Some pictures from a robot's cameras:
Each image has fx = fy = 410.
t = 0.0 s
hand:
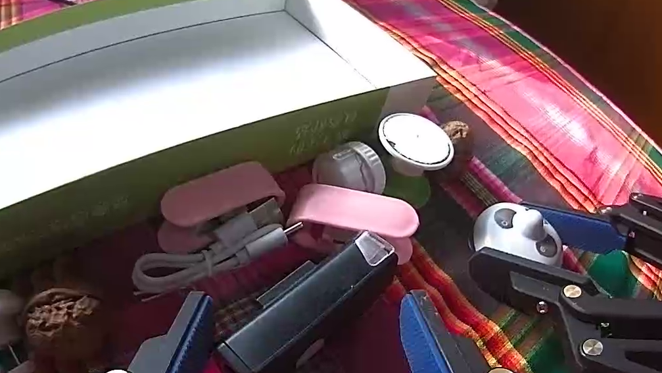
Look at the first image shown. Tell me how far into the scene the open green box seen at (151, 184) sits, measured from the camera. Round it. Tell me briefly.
0.14 m.

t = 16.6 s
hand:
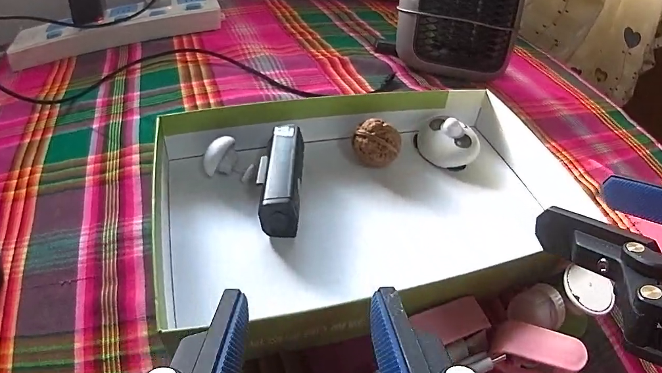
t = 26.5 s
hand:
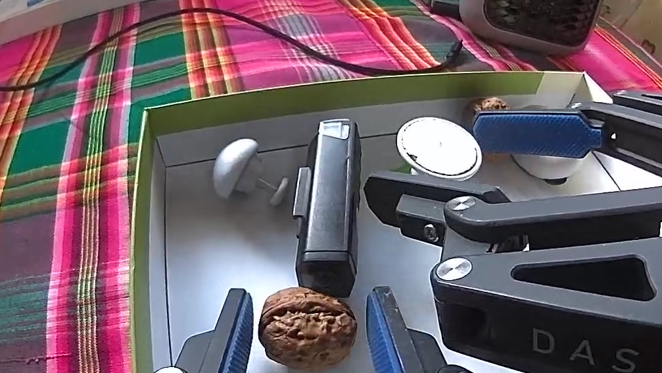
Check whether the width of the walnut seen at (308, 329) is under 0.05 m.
yes

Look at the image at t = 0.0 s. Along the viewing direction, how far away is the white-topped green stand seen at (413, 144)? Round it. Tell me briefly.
Roughly 0.16 m from the viewpoint.

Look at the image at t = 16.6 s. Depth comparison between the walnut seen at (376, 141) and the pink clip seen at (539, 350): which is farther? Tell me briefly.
The farther one is the walnut.

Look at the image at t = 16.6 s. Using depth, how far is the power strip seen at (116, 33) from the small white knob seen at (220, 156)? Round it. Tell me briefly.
Roughly 0.27 m in a straight line.

